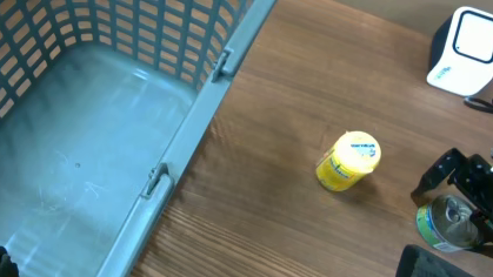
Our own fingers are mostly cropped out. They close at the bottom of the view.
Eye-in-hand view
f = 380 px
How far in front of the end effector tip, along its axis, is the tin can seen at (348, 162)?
Approx. 0.342 meters
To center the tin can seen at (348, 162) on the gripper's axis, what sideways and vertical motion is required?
Right: 0.178 meters; down: 0.172 meters
